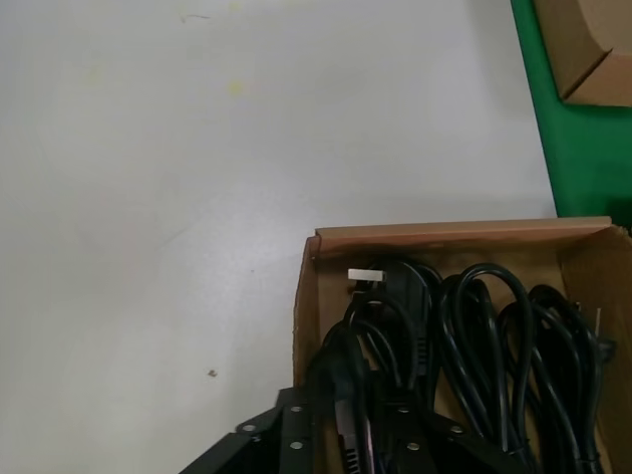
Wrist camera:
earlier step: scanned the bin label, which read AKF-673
Input: If I'm looking through this camera, how far away is the box wall near <445, 236>? A rough figure will do.
Output: about 23 cm
Input: Tell me how far into the scene the spot at <319, 29> sits, measured from the camera. A rough figure will do.
Output: about 34 cm
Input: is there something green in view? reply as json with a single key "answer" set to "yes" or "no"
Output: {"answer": "yes"}
Input: Checking: how far is the spot at <40, 427> from the box wall near <445, 236>? A rough figure will do.
Output: about 27 cm
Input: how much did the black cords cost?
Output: can't tell from the photo
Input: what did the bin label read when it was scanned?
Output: AKF-673
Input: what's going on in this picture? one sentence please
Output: a black gripper reaches into an open cardboard box of bundled black cables on a whitish surface, with a green area and another piece of cardboard at the upper right.
Input: Can you tell if the spot at <442, 299> is more than 50 cm away from the camera? True or false?
Output: false
